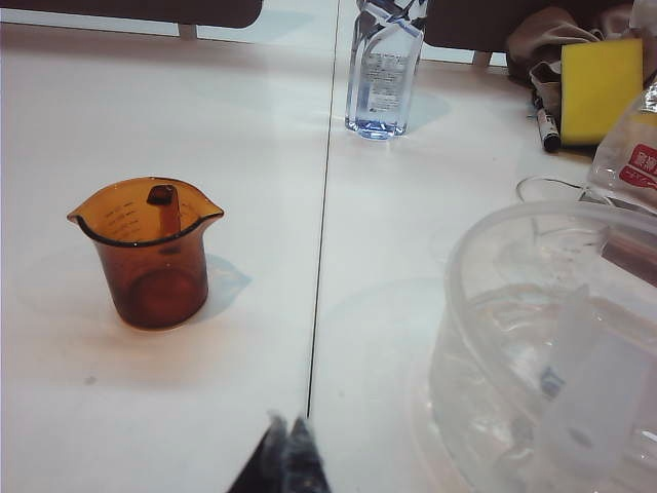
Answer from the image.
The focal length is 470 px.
Is the measured width of the small amber measuring cup at x=145, y=223 below 5 cm? Reply YES or NO. NO.
Given that the yellow sponge at x=601, y=72 won't move, must the small amber measuring cup at x=145, y=223 go left or right to reach it? right
Does the small amber measuring cup at x=145, y=223 lie farther from the camera than the yellow sponge at x=601, y=72, or closer to it? closer
vertically in the picture, does the small amber measuring cup at x=145, y=223 go down or up to reach the yellow sponge at x=601, y=72? up
